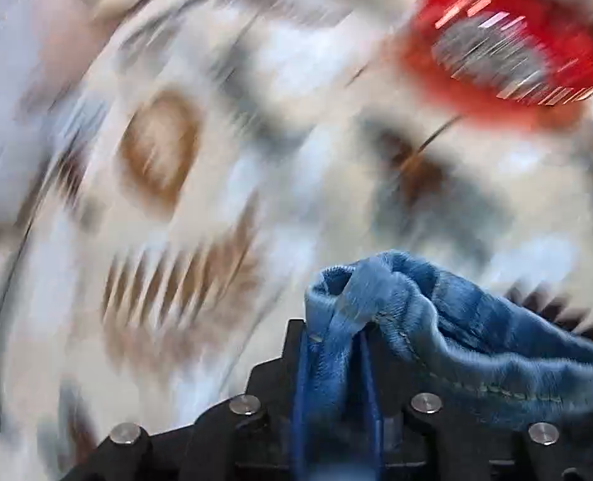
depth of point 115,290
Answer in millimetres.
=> 293 millimetres
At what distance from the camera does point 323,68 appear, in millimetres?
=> 354 millimetres
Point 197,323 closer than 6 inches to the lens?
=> nope
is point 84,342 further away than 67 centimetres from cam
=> nope
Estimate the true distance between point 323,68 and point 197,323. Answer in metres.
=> 0.262 metres
